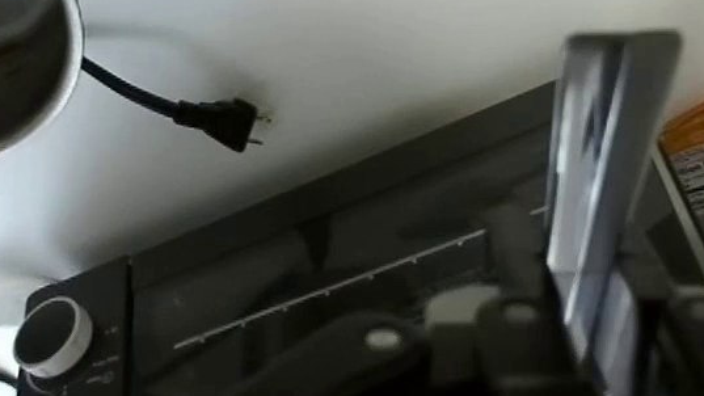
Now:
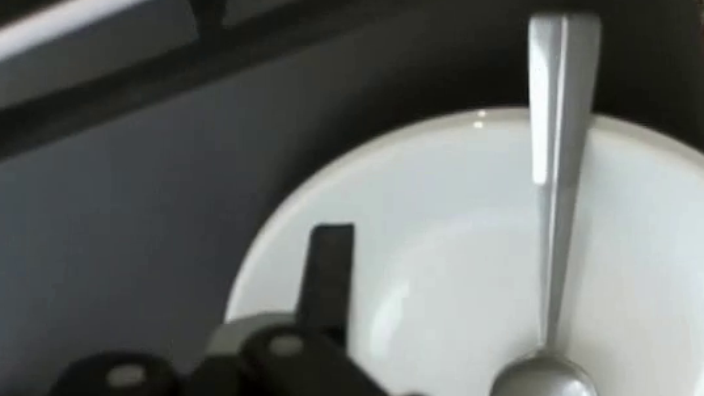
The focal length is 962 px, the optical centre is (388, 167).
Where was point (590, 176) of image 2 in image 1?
out of view
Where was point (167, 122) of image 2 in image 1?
out of view
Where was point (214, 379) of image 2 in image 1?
on the gripper
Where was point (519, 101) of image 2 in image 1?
out of view
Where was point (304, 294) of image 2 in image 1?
on the gripper
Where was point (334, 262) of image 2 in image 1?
on the gripper
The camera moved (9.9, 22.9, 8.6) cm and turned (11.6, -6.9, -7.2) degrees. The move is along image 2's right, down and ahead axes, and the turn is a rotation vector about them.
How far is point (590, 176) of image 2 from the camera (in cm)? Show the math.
Same point in image 1: out of view, so can't triangulate
Depth by eye: about 24.2 cm
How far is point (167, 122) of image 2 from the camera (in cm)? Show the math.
Same point in image 1: out of view, so can't triangulate
Depth by eye: about 26.7 cm
